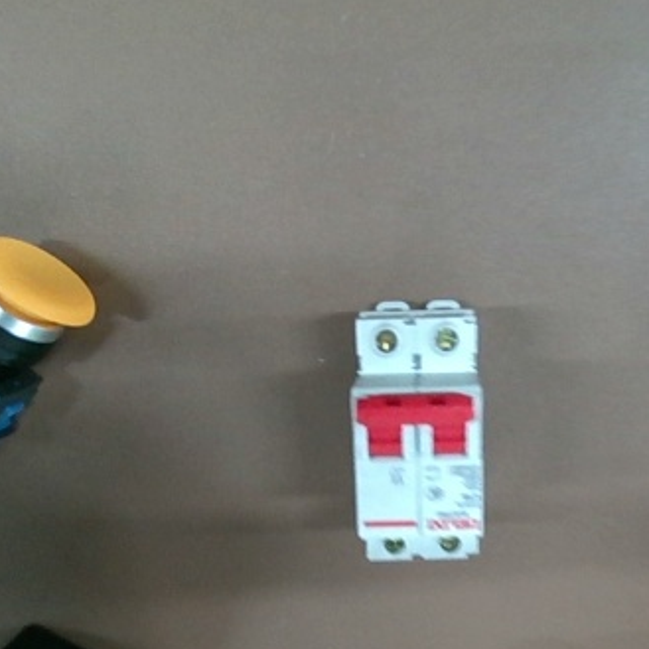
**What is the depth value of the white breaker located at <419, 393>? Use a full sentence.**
The white breaker located at <419, 393> lies at roughly 20.7 centimetres from the camera.

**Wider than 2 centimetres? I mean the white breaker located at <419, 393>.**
Yes

